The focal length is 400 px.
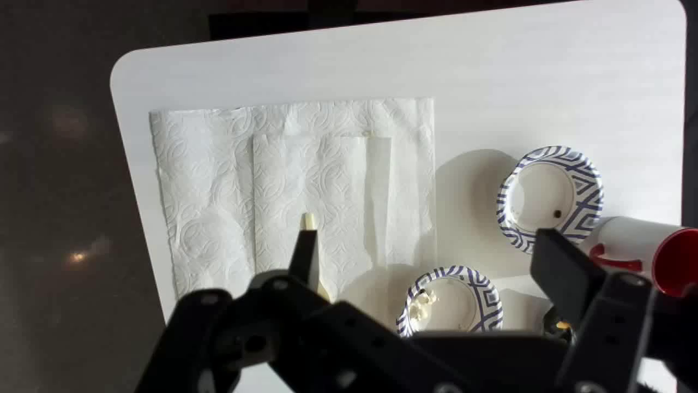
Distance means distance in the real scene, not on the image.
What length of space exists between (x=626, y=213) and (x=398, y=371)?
0.63m

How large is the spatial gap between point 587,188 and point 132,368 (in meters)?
1.46

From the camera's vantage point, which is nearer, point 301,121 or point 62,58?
point 301,121

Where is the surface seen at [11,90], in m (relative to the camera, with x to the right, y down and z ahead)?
(-1.004, -0.320, 1.183)

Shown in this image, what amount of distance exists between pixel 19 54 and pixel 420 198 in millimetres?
1304

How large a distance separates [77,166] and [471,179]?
1224mm

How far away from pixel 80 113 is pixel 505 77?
1238 mm

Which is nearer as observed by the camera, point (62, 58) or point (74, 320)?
point (62, 58)

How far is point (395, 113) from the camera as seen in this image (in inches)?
20.58

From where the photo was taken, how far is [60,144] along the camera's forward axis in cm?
122.2

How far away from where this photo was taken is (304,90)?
511 millimetres

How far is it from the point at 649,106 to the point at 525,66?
0.19m

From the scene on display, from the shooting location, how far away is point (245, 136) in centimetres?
51.0

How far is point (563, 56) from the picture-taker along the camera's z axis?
1.740 feet

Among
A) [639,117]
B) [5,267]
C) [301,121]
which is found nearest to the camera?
[301,121]

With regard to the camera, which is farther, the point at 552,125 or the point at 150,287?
the point at 150,287

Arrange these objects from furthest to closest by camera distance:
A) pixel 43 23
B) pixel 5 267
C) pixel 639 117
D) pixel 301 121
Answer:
1. pixel 5 267
2. pixel 43 23
3. pixel 639 117
4. pixel 301 121

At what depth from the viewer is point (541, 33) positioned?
52.3 cm

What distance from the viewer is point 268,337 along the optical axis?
0.12 metres

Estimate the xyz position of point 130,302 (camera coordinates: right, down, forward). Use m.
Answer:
(-0.728, 0.340, 1.316)

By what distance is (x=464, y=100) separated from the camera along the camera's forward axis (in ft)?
1.74

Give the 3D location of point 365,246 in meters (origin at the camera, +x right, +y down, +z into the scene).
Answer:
(0.018, 0.064, 0.546)

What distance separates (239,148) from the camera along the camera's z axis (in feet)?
1.68
